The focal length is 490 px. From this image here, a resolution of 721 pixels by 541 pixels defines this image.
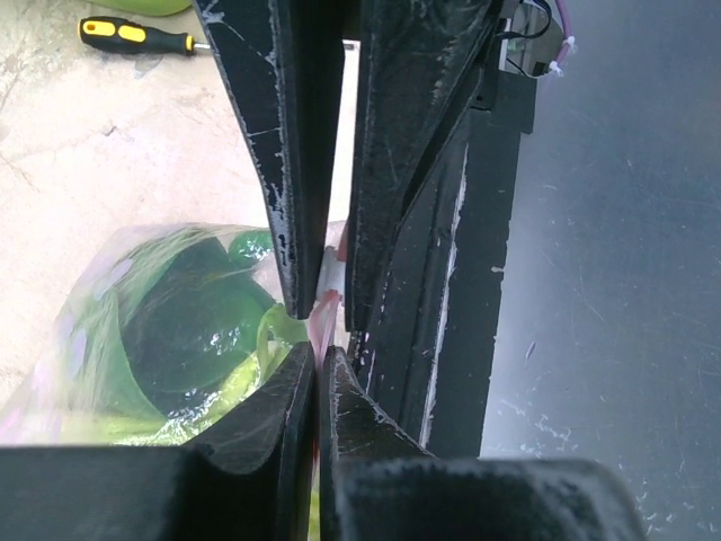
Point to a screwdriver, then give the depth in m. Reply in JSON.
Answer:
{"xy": [136, 37], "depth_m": 0.442}

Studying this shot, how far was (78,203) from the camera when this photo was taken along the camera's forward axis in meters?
0.418

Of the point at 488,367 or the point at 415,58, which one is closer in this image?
the point at 415,58

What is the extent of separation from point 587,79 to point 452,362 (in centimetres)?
33.1

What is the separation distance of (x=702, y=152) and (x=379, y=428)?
1.839 feet

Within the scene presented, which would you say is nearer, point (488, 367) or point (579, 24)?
point (488, 367)

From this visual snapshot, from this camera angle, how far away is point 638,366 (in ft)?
1.422

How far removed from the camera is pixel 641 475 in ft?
1.340

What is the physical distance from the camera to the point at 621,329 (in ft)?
1.447

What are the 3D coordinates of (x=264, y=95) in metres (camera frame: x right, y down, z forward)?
(-0.018, -0.033, 0.090)

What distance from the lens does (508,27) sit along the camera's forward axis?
1.622ft

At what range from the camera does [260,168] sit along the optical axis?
0.327 ft

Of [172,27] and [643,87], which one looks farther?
[643,87]

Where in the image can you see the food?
(199, 327)

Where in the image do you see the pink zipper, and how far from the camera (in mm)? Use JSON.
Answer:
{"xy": [321, 320], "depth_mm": 140}

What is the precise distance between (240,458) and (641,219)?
19.76 inches

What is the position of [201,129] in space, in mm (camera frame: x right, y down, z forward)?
(-150, -132, 451)

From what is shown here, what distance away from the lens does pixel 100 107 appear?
444mm

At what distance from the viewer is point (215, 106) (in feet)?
1.503

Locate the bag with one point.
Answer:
[87, 338]

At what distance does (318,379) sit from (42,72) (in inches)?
19.16
